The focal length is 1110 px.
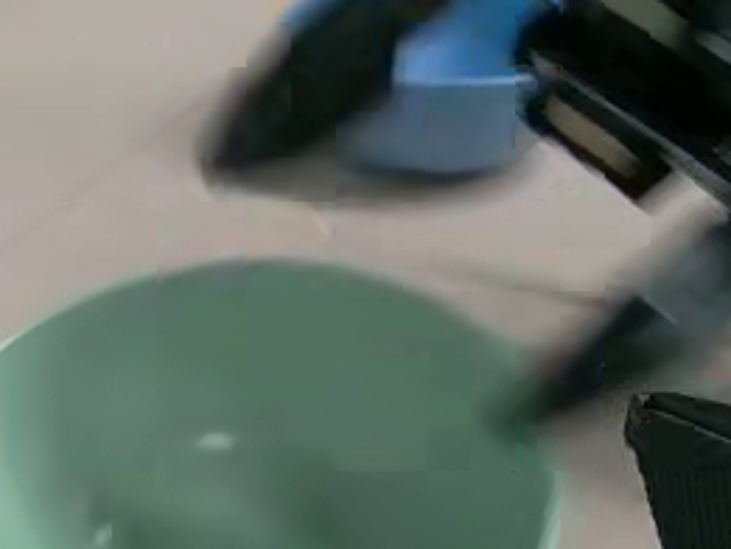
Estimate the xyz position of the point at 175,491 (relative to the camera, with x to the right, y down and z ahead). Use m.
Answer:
(-0.046, 0.053, 0.265)

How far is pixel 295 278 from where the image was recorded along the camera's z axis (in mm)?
261

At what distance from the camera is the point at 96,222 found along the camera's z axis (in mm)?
439

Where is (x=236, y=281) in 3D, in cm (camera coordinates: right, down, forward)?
(-3.1, 0.2, 26.4)

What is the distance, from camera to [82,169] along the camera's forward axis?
481mm

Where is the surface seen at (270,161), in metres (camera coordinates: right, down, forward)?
(-0.023, -0.026, 0.261)

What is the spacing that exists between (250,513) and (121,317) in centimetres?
5.7

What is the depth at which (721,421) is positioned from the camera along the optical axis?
0.313 ft

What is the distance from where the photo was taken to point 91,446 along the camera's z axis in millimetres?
259

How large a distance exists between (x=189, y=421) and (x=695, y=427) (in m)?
0.186

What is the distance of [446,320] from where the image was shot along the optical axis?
242 millimetres

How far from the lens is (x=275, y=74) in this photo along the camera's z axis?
250 millimetres

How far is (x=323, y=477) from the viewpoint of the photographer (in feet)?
0.873

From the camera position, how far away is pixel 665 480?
10.3 cm

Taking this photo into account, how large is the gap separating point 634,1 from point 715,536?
15.3cm
